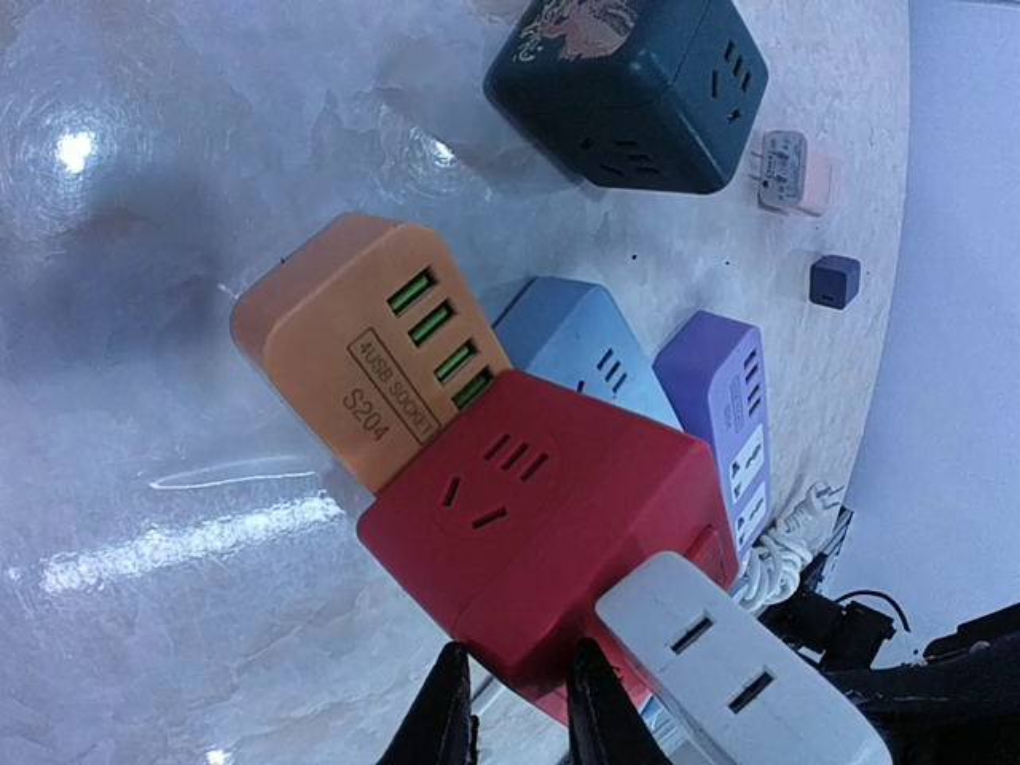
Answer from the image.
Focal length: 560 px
Ranking the white plug near [753, 705] and the orange socket strip by distance from the camera, which comes out farther?
A: the white plug B: the orange socket strip
B
Determine the physical width of the orange socket strip.
A: 0.012 metres B: 0.047 metres C: 0.006 metres D: 0.024 metres
B
Checking: how far is the white plug near [753, 705] from the orange socket strip near [367, 327]?
A: 0.050 metres B: 0.100 metres
B
